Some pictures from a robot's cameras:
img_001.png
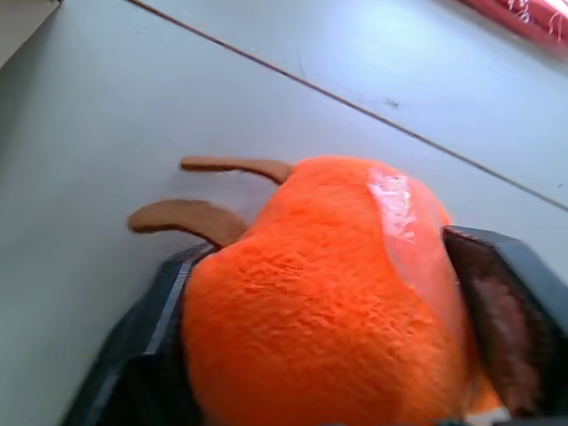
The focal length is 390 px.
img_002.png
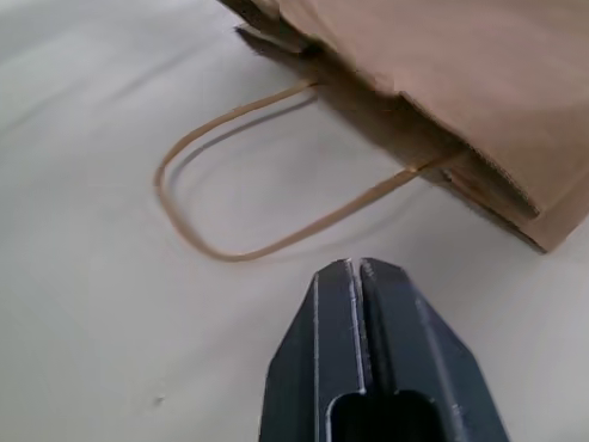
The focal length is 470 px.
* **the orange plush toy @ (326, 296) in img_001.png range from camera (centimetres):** 6.8
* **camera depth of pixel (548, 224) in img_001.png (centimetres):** 17.4
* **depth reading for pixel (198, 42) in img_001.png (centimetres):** 16.1
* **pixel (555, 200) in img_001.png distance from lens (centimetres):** 18.7
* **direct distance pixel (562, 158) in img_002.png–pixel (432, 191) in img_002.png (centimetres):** 4.6
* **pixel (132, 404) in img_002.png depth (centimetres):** 14.6
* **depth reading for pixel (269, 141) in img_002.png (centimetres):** 21.3
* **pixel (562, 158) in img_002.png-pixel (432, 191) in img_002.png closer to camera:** pixel (562, 158) in img_002.png
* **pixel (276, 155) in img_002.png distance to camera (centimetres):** 20.7
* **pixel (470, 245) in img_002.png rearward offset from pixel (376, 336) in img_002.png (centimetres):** 9.3
